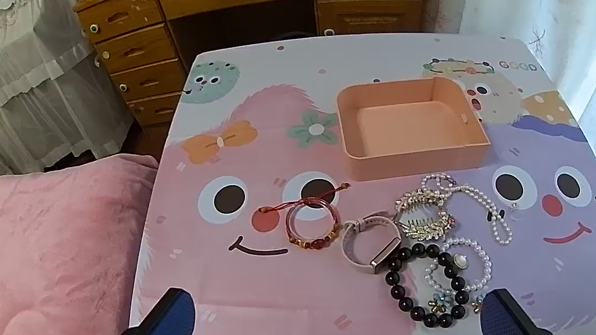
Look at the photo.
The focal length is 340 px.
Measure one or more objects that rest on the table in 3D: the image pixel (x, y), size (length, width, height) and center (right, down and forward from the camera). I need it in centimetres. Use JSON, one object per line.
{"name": "black bead bracelet", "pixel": [395, 263], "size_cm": [9.7, 7.3, 1.7], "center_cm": [13.1, 12.1, 31.6]}
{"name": "orange plastic tray", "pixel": [404, 127], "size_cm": [18.4, 14.7, 4.7], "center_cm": [14.6, -5.7, 42.6]}

